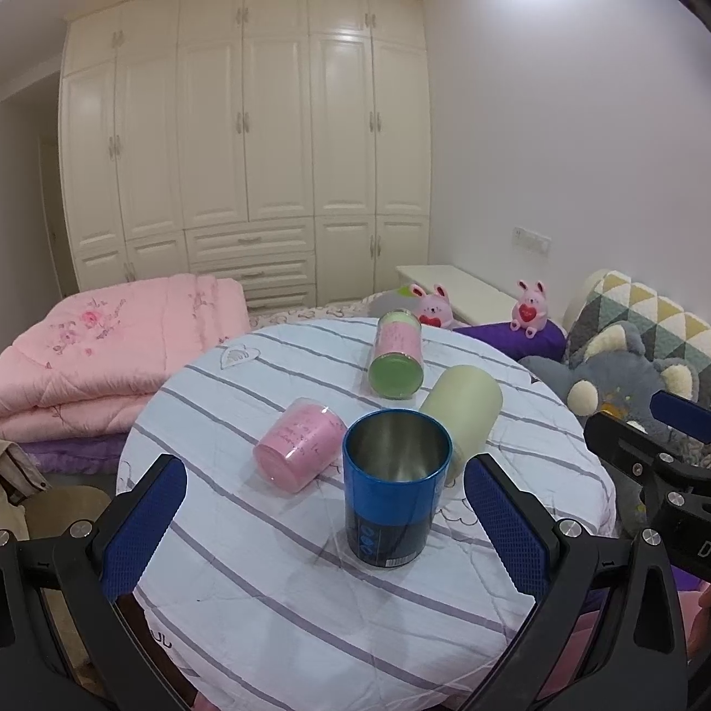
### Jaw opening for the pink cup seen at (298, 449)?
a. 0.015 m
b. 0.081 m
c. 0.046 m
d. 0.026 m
b

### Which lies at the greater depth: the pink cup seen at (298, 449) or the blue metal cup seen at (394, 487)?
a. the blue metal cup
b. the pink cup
b

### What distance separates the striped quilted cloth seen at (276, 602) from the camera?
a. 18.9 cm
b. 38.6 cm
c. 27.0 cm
a

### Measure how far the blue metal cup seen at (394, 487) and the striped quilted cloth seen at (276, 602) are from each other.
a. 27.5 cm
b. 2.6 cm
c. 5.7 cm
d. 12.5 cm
d

